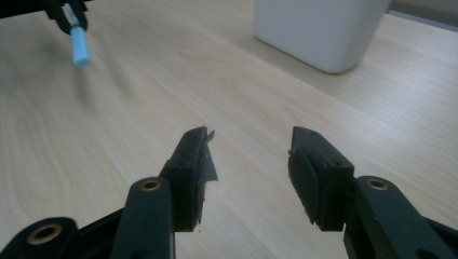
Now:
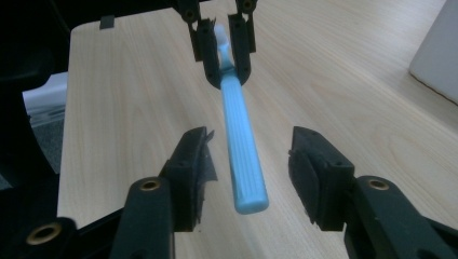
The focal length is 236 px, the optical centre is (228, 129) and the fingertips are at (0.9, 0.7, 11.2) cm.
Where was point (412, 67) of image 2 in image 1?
[255, 31]
